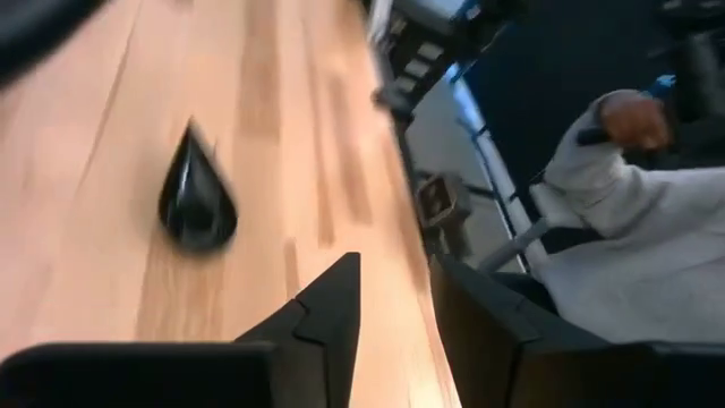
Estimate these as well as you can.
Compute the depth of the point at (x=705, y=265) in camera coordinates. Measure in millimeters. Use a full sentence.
Along the camera's viewing axis, the point at (x=705, y=265) is 535 mm out.
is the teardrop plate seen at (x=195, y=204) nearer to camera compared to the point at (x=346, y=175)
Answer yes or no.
Yes.
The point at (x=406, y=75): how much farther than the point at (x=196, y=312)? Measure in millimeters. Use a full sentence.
Measured from the camera, the point at (x=406, y=75) sits behind the point at (x=196, y=312) by 512 mm.
